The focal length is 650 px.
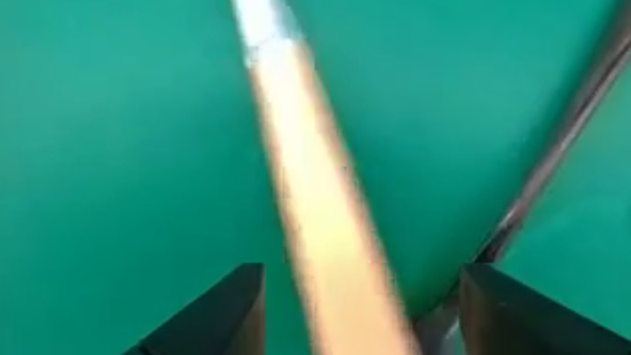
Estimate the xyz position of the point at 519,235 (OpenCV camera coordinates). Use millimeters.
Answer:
(48, 14, 154)

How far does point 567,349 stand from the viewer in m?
0.074

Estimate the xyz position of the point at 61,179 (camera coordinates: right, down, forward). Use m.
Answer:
(-0.058, 0.000, 0.146)

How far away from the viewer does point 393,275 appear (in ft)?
0.497

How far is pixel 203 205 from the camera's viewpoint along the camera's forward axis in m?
0.149

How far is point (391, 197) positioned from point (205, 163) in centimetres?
4.4

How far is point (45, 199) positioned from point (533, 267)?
0.115m

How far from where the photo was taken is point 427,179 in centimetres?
15.2

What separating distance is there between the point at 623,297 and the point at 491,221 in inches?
1.48

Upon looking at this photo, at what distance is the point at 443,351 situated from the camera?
153mm

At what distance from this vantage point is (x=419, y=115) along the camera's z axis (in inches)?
5.94

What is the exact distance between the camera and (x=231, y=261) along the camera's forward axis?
14.9cm

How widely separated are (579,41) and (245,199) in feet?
0.283

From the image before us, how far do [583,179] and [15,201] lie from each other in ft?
0.433

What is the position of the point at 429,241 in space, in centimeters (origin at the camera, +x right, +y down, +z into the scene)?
(2.7, 1.5, 15.2)

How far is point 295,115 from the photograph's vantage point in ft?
0.448

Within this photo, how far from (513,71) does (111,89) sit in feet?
0.304

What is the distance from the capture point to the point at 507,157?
15.2cm
